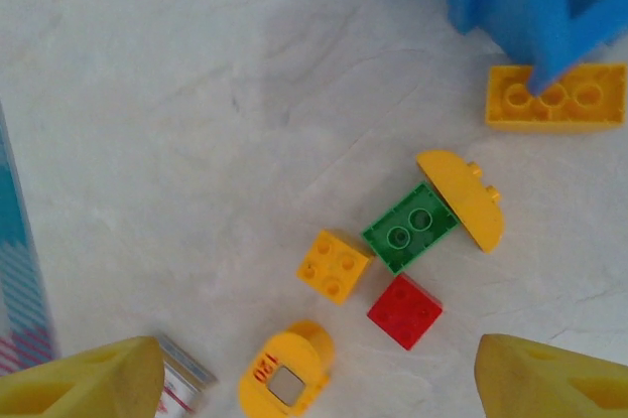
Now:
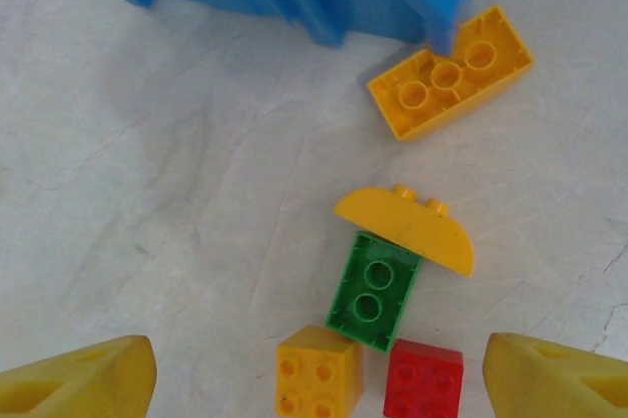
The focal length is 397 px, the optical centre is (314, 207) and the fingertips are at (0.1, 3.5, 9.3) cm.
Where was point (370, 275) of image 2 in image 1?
[412, 216]
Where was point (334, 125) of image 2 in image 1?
[445, 89]
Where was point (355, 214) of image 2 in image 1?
[430, 166]
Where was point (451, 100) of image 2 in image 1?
[543, 115]
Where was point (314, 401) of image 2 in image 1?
[329, 279]
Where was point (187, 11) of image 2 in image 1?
out of view
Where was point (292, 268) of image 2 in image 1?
[352, 181]
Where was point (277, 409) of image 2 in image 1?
[299, 271]
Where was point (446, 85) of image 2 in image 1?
[547, 102]
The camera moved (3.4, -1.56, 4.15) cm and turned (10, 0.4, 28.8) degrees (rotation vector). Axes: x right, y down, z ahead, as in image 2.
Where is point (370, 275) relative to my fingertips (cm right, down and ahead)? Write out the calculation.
Match in image 1: (412, 216)
Lens distortion: small
Without the rotation = (412, 216) rotated by (-10, -0.4, -28.8) degrees = (419, 235)
Parallax in x = 419 - 370 = 49 px
Pixels from centre = 419 - 314 = 105 px
Depth = (focal length * move right - pixels from centre * move ahead) / parallax = (397 * 3.4 - 105 * 4.15) / 49 = (1349.8 - 435.75) / 49 = 914.05 / 49 = 18.7 cm
Right of the camera = (x - centre x) * depth / focal length = (370 - 314) * 18.7 / 397 = 2.6 cm
Down from the camera = (y - centre y) * depth / focal length = (275 - 207) * 18.7 / 397 = 3.2 cm
From the fingertips = (right, down, depth) - fingertips = (2.6, 3.2, 18.7) - (0.1, 3.5, 9.3) = (2.5, -0.3, 9.4) cm
Would the fingertips close on that exact spot? no
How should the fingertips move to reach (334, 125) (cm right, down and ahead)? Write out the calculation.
Match in image 1: (445, 89)
Lens distortion: small
Without the rotation = (445, 89) rotated by (-10, -0.4, -28.8) degrees = (383, 114)
Parallax in x = 383 - 334 = 49 px
Pixels from centre = 383 - 314 = 69 px
Depth = (focal length * move right - pixels from centre * move ahead) / parallax = (397 * 3.4 - 69 * 4.15) / 49 = (1349.8 - 286.35) / 49 = 1063.45 / 49 = 21.7 cm
Right of the camera = (x - centre x) * depth / focal length = (334 - 314) * 21.7 / 397 = 1.1 cm
Down from the camera = (y - centre y) * depth / focal length = (125 - 207) * 21.7 / 397 = -4.5 cm
From the fingertips = (right, down, depth) - fingertips = (1.1, -4.5, 21.7) - (0.1, 3.5, 9.3) = (1.0, -8.0, 12.4) cm
Would the fingertips close on that exact spot? no
